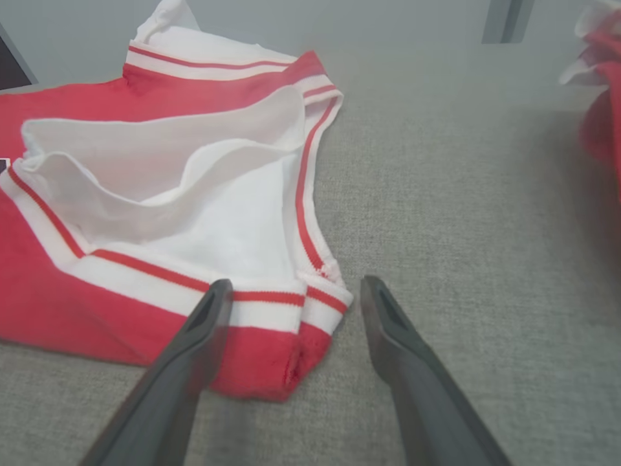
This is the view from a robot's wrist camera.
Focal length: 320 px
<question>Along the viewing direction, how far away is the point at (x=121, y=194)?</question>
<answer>14.5 cm or so.</answer>
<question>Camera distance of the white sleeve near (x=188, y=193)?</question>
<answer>About 13.0 cm.</answer>
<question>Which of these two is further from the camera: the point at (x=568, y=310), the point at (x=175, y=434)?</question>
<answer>Farther: the point at (x=568, y=310)</answer>
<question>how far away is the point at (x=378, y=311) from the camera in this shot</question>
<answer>Around 9.1 cm.</answer>
